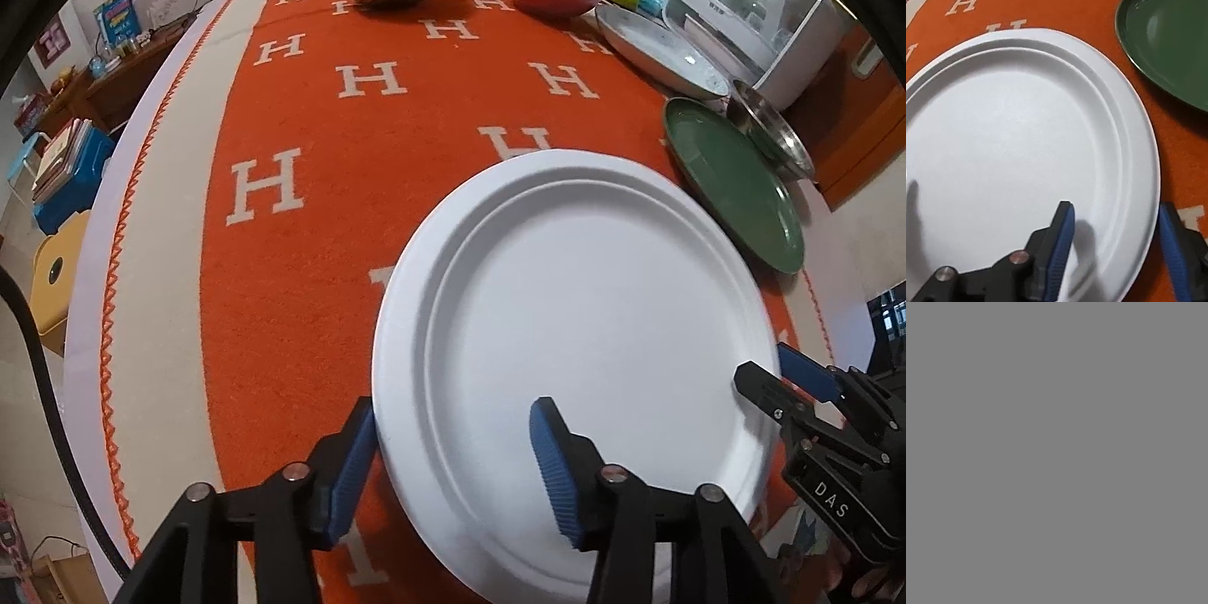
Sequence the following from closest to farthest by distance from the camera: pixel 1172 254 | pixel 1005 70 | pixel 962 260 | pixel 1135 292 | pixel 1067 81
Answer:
pixel 1172 254 < pixel 1135 292 < pixel 962 260 < pixel 1067 81 < pixel 1005 70

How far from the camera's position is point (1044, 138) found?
6.17 inches

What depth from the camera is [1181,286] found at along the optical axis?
6.8 cm

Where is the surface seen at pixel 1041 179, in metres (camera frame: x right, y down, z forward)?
(-0.009, 0.016, 0.147)

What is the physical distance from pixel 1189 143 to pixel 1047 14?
17.3cm

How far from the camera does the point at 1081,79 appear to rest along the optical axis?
6.14 inches

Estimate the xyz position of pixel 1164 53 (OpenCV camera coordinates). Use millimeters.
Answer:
(74, -69, 161)

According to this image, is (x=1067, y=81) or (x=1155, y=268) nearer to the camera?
(x=1155, y=268)

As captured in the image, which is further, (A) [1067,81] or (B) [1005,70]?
(B) [1005,70]

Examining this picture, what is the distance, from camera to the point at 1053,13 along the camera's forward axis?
21.7cm

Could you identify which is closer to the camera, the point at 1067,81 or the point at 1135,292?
the point at 1135,292

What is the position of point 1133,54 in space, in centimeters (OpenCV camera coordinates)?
(4.8, -6.3, 15.4)

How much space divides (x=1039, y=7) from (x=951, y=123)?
142 millimetres

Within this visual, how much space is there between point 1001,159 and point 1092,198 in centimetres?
6.2

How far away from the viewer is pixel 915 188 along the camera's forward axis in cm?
16.8

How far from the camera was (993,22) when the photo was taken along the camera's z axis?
233mm

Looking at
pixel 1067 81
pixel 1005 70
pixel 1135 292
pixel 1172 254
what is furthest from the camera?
pixel 1005 70

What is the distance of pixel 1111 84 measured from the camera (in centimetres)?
14.3

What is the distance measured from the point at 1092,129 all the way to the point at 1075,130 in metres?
0.011

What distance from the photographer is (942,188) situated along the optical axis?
0.532ft

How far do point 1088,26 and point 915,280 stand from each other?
0.234 metres

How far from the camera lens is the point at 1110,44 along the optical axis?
183mm
